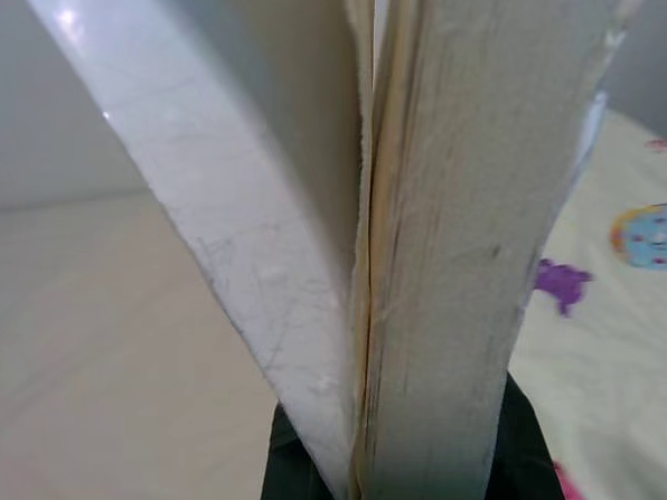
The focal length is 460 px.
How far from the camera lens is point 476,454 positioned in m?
0.06

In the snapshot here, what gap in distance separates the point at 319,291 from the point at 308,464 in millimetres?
26

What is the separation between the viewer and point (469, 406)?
6.1cm

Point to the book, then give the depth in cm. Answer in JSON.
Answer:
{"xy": [428, 244], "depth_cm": 5.4}

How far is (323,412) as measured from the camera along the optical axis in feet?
0.21

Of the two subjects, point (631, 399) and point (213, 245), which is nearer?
point (213, 245)

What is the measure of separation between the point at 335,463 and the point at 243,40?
0.06 meters

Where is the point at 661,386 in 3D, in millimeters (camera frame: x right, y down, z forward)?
(334, 139, 458)

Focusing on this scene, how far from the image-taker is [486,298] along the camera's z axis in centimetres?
5.6

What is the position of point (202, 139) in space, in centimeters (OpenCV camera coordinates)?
(-1.6, -1.4, 5.7)

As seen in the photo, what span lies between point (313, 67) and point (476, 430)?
55 mm

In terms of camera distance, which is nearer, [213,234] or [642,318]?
[213,234]

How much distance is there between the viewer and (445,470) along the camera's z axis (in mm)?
63

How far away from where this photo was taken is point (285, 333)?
63 millimetres

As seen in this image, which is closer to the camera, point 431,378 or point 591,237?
point 431,378

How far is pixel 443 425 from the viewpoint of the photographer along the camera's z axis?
61 mm

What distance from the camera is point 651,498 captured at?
379 millimetres

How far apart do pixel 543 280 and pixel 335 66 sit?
587mm
